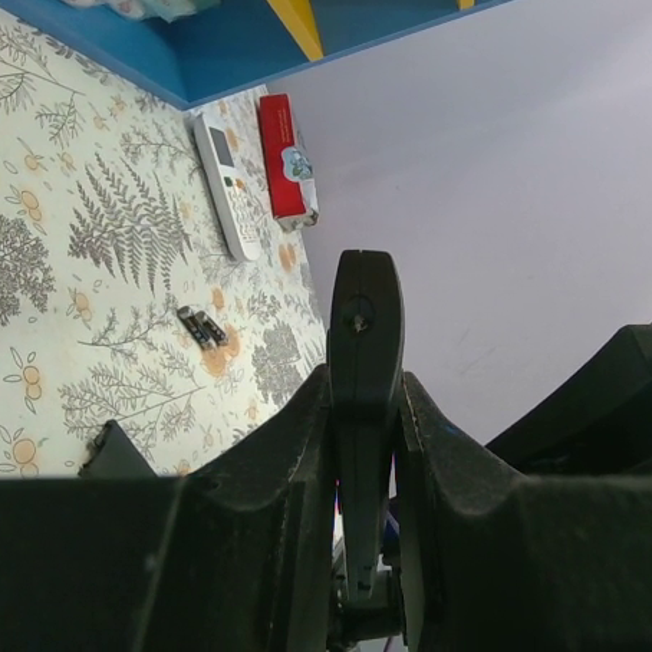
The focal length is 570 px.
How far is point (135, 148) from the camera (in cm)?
42.0
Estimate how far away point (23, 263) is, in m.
0.281
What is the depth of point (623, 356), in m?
0.172
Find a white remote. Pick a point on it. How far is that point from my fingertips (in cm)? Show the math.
Where the fingertips would meet: at (366, 380), depth ~ 14.9 cm
White remote: at (231, 203), depth ~ 53.8 cm
Forward = object depth - fingertip depth = 53.8 - 14.9 = 38.9 cm
Right of the fingertips ~ -13.3 cm
Down from the fingertips ~ -12.3 cm
Total distance = sqrt(forward**2 + right**2 + down**2) = sqrt(38.9**2 + (-13.3)**2 + (-12.3)**2) = 42.9 cm
